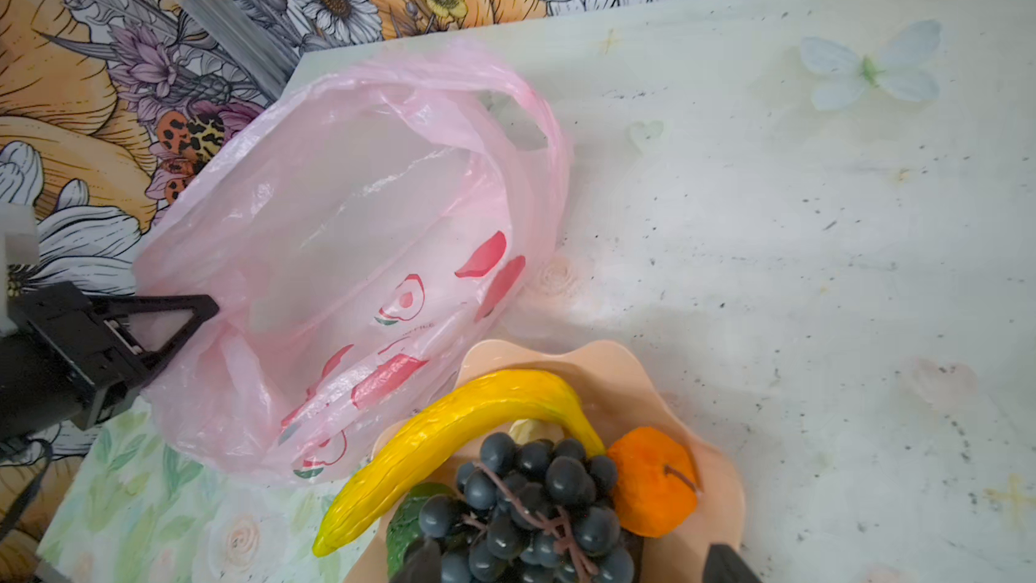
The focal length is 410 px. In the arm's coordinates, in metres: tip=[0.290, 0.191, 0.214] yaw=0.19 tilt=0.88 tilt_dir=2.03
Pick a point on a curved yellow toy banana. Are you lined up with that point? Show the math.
Curved yellow toy banana: at (505, 396)
Where the gripper would land, going straight down: (656, 530)
Error right in the picture: about -0.092 m
Error up in the picture: about 0.071 m
Picture right, in the arm's axes = (cos(yaw), sin(yaw)) = (cos(0.19), sin(0.19)) = (0.982, 0.189)
Picture up, in the arm's axes = (-sin(yaw), cos(yaw)) = (-0.189, 0.982)
Move = error right * picture right + error up * picture up = -0.092 * (0.982, 0.189) + 0.071 * (-0.189, 0.982) = (-0.104, 0.052) m
New position = tip + move = (0.290, 0.191) + (-0.104, 0.052) = (0.186, 0.243) m
Distance to move = sqrt((-0.104)^2 + 0.052^2) = 0.116 m
Lined up (within 0.02 m)? 0.116 >= 0.02, so no
